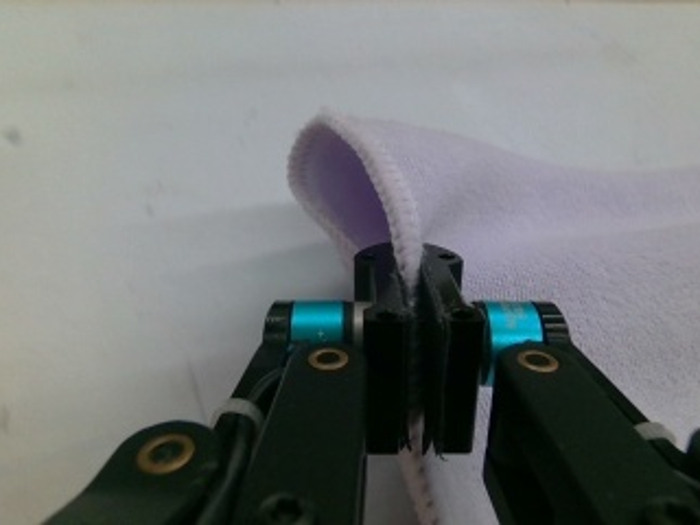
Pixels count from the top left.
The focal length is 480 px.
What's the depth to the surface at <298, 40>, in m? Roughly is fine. ~0.23m
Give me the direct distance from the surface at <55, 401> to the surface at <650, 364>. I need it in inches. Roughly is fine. ~7in
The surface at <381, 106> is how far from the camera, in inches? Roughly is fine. ~8in
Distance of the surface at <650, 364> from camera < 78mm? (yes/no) no
